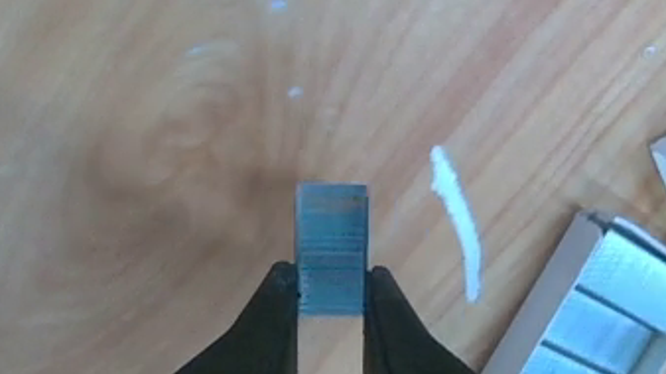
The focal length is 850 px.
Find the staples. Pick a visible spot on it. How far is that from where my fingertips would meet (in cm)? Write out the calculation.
Where the fingertips would meet: at (330, 280), depth ≈ 14.9 cm
Staples: at (333, 245), depth ≈ 14.5 cm
Ahead = object depth − fingertip depth = 14.5 − 14.9 = -0.4 cm
Right of the fingertips ≈ 0.1 cm
Down from the fingertips ≈ -0.6 cm
Distance = √(ahead² + right² + down²) = √((-0.4)² + 0.1² + (-0.6)²) = 0.7 cm
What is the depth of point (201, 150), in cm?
15.7
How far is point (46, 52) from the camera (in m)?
0.147
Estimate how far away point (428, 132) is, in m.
0.165
